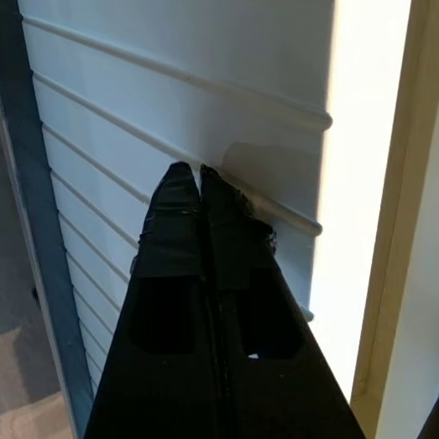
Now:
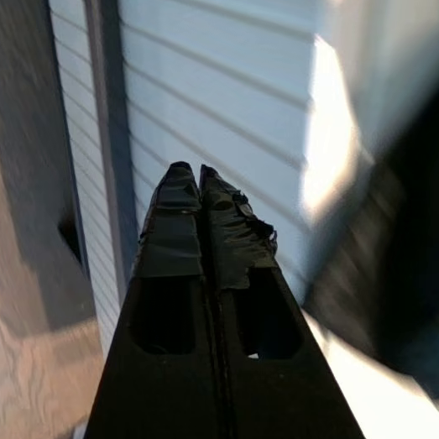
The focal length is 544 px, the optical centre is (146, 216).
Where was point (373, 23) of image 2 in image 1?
out of view
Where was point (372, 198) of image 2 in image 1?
out of view
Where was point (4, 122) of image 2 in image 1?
out of view
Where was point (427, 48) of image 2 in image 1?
out of view
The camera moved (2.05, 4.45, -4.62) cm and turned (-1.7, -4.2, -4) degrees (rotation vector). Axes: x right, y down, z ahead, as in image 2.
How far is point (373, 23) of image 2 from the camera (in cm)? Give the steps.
Match in image 1: out of view, so can't triangulate
Depth ≈ 16.6 cm
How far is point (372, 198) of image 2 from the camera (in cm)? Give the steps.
Match in image 1: out of view, so can't triangulate
Depth ≈ 18.1 cm
